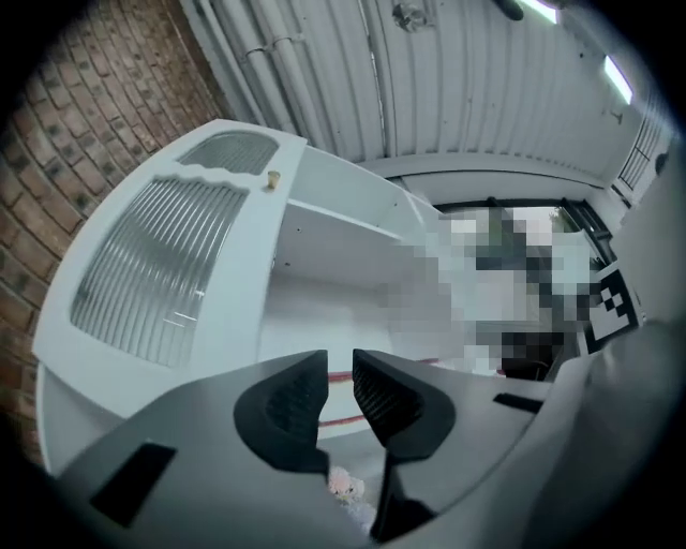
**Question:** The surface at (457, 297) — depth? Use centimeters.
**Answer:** 36 cm.

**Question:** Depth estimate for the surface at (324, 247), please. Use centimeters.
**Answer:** 38 cm.

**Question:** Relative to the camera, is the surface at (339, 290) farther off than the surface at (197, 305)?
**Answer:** Yes.

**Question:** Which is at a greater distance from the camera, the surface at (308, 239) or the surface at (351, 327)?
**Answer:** The surface at (351, 327).

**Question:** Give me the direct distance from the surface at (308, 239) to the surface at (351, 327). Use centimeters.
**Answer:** 29 cm.

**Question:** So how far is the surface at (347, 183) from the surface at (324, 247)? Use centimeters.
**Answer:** 33 cm.

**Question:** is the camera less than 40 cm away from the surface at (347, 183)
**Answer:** No.

